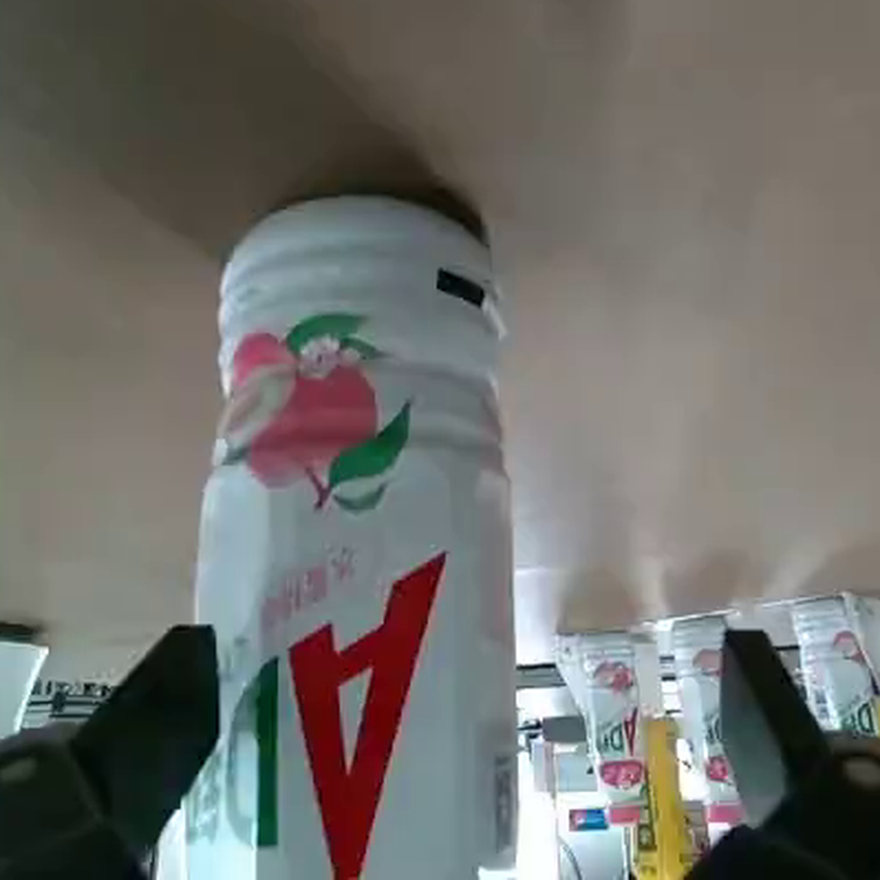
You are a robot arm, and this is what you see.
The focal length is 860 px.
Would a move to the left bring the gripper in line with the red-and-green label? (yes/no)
Yes.
